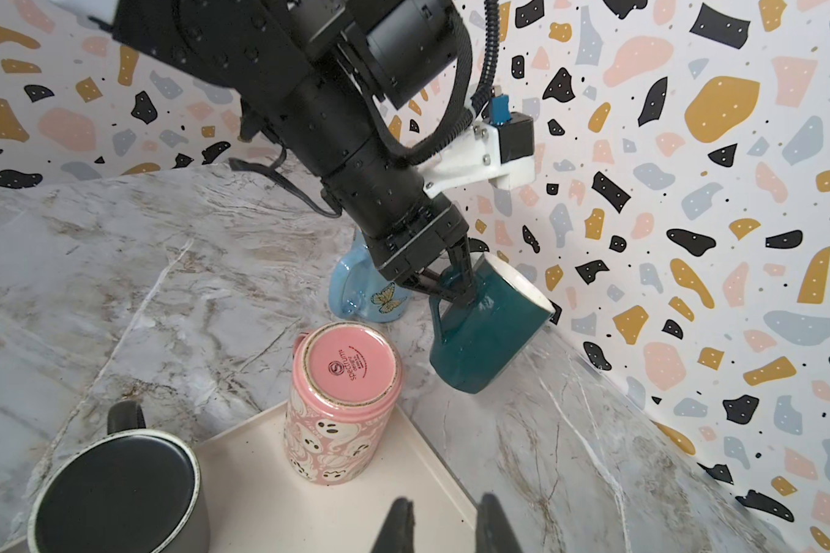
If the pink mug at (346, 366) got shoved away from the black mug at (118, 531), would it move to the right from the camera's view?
Yes

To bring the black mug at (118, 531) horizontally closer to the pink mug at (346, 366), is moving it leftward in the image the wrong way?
Yes

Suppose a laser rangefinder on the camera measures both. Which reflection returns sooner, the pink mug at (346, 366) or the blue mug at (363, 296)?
The pink mug

